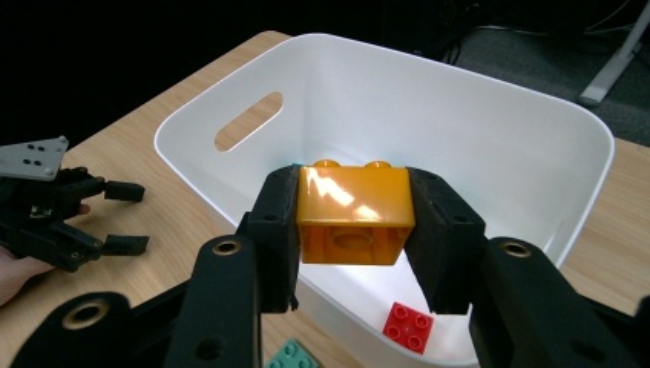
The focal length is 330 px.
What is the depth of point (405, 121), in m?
0.30
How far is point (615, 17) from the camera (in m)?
1.50
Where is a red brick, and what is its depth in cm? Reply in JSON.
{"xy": [407, 325], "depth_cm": 24.9}
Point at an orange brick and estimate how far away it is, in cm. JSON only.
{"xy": [353, 215], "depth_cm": 9.3}
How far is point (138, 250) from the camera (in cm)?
34.7
